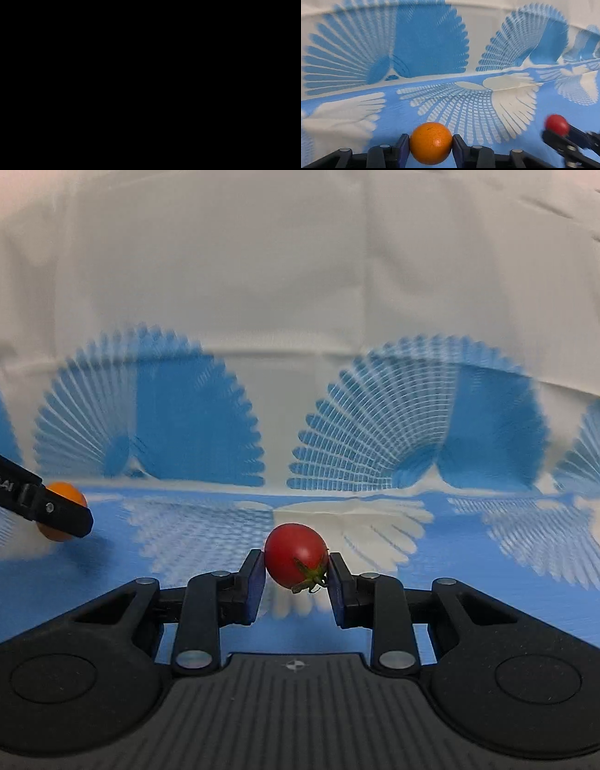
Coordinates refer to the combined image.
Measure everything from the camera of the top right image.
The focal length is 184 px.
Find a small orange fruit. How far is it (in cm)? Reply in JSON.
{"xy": [431, 143], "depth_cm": 13.3}
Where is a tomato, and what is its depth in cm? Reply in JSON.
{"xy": [557, 123], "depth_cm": 18.7}
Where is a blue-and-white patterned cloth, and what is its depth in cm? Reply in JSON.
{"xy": [387, 57], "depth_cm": 26.1}
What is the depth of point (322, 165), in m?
0.074
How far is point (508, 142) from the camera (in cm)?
25.5
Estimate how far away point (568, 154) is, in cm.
14.4
